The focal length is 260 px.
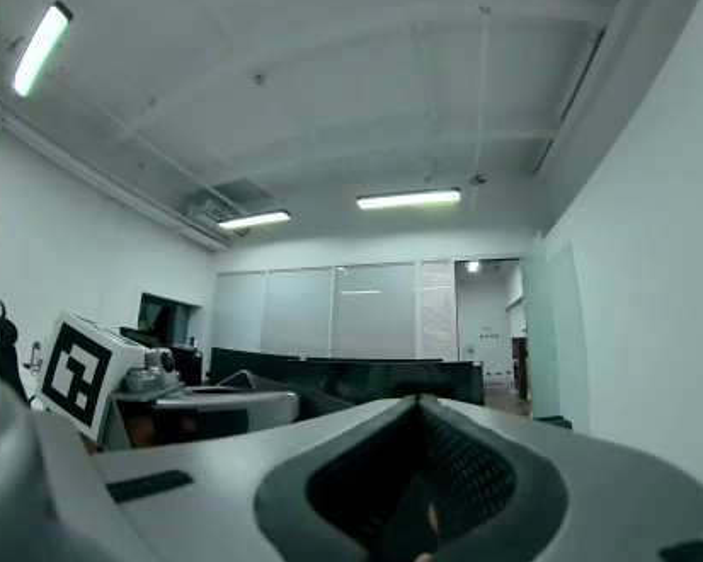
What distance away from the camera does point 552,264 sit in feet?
6.18

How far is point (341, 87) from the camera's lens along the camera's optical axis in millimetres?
2203

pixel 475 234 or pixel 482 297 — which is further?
pixel 482 297

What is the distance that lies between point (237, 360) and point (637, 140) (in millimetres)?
2561

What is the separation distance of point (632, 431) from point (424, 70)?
10.745 ft

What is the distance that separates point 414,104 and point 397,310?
2398mm

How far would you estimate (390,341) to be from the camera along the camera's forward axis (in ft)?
10.22

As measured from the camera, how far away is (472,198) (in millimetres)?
2662

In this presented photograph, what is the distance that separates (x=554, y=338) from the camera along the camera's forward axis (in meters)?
1.76

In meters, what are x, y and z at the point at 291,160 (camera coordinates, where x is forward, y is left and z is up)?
(2.999, 0.767, 1.427)

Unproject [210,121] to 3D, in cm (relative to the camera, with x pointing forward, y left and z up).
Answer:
(271.3, 176.9, 181.7)

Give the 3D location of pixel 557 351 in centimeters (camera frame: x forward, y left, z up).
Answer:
(170.1, -172.5, -64.8)

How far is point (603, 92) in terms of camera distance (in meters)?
1.10

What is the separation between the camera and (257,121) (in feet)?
8.95

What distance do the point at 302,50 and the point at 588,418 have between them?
4051mm

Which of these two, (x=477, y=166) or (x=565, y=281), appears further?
(x=477, y=166)

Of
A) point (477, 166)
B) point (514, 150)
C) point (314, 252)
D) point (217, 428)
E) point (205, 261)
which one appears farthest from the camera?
point (205, 261)

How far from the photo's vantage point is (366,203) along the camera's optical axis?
2.81 m

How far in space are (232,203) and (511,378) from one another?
17.790 ft

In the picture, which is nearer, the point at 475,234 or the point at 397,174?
the point at 475,234

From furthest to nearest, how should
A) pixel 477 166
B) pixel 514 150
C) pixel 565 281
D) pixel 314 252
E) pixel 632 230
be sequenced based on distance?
pixel 314 252 > pixel 514 150 > pixel 477 166 > pixel 565 281 > pixel 632 230

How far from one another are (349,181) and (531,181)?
2.68 m

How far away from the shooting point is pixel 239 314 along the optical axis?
13.317ft
